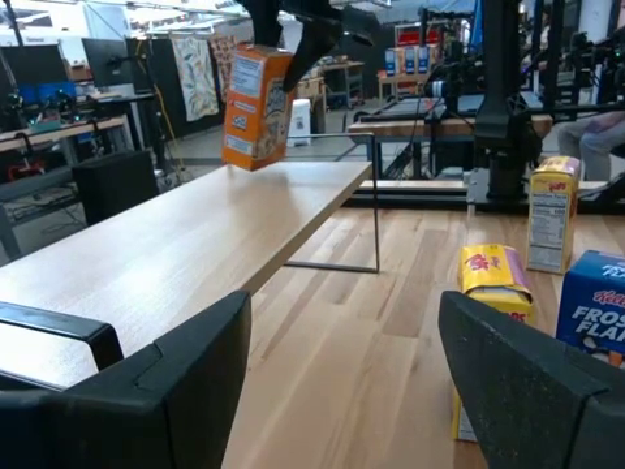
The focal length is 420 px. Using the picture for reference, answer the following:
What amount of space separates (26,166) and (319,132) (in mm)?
3498

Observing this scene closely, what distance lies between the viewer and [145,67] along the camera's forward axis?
4.452m

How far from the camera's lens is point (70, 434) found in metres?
0.039

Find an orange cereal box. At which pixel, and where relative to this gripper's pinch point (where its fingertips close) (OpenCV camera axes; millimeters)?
(255, 107), offset (-68, -149, 321)

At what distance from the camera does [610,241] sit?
564 mm

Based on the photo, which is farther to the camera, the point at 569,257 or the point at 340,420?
the point at 569,257

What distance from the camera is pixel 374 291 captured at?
512 millimetres

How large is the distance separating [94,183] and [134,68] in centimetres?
197.8

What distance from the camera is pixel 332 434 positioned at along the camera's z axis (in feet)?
1.044

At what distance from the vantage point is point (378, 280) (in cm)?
53.2

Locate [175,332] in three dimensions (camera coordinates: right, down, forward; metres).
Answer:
(-0.026, 0.019, 0.079)

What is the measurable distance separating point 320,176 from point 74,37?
16.593 ft

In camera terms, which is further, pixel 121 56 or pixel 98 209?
pixel 121 56

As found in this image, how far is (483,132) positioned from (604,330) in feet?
1.539

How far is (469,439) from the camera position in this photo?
0.301 m

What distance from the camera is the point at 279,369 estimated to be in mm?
396

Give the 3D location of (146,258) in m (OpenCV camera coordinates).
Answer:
(-0.116, 0.017, 0.294)

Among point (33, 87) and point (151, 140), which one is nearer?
point (33, 87)
